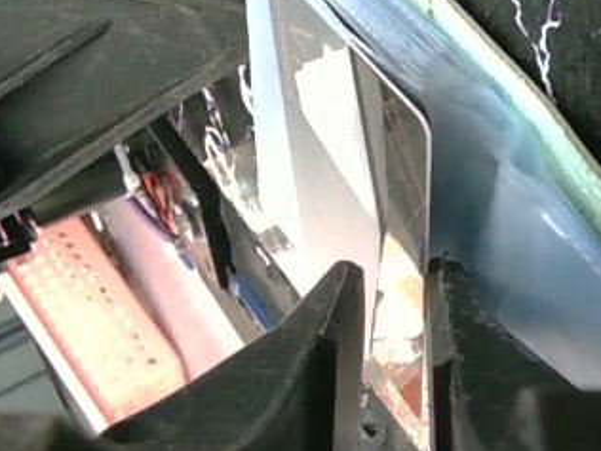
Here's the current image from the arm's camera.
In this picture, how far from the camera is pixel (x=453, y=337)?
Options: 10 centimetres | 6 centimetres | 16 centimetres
10 centimetres

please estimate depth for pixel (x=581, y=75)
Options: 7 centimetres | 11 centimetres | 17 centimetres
11 centimetres

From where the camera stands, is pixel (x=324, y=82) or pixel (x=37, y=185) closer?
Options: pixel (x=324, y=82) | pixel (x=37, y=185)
pixel (x=324, y=82)

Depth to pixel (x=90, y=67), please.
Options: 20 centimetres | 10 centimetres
20 centimetres

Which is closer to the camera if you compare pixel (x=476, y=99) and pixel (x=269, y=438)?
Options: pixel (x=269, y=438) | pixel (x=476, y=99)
pixel (x=269, y=438)

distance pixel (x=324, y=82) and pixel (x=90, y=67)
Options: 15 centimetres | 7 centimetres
7 centimetres

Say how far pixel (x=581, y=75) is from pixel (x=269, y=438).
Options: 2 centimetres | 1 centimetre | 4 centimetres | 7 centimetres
7 centimetres

